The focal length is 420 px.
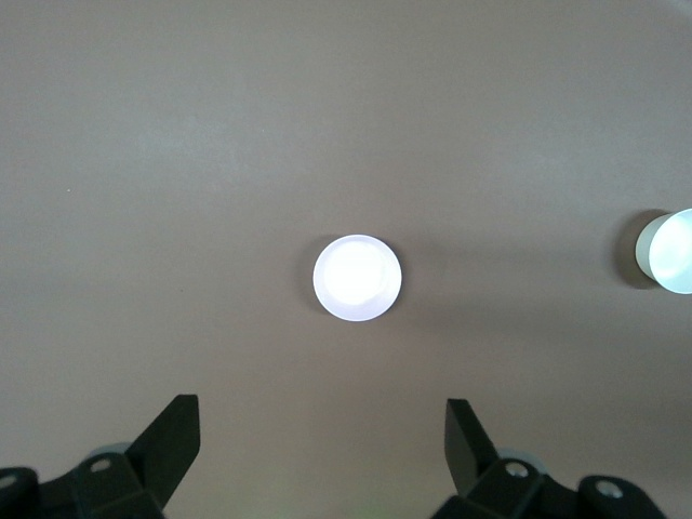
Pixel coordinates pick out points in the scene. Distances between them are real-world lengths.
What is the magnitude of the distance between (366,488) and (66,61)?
0.74 m

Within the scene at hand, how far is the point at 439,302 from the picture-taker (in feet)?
2.01

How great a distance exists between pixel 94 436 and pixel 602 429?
2.550 feet

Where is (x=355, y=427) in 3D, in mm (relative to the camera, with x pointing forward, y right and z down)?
(635, 9, 248)

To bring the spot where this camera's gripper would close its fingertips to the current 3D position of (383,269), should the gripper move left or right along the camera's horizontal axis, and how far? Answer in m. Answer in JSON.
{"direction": "right", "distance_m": 0.058}

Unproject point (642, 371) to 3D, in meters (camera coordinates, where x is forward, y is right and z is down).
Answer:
(0.630, 0.446, 0.163)

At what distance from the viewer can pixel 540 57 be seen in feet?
1.86

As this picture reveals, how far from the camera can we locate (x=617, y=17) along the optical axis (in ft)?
1.84

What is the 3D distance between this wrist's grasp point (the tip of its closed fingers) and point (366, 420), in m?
0.50

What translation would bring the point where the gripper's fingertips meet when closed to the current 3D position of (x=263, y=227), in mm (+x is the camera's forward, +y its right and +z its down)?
(427, -111, -114)

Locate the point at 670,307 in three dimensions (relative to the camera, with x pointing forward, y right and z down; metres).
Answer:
(0.617, 0.478, 0.065)

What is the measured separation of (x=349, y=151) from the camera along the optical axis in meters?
0.58

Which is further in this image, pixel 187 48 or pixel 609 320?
pixel 609 320

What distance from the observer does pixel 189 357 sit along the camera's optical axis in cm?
61.5

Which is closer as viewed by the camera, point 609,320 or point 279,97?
point 279,97

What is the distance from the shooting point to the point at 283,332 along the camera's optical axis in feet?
2.01

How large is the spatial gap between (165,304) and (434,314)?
39.0 cm

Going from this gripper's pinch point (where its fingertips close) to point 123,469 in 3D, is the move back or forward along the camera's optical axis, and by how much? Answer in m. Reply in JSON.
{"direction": "back", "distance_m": 0.057}

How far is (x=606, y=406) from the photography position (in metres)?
0.64

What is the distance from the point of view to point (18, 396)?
618 millimetres

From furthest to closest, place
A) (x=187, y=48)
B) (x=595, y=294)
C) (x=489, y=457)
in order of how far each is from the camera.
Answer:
(x=595, y=294)
(x=187, y=48)
(x=489, y=457)

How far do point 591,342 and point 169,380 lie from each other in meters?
0.63

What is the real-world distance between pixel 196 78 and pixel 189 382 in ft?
1.41

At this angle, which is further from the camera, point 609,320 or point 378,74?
point 609,320

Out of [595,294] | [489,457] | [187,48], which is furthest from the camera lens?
[595,294]

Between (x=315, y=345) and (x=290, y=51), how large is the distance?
1.343ft

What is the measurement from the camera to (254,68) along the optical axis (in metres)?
0.56
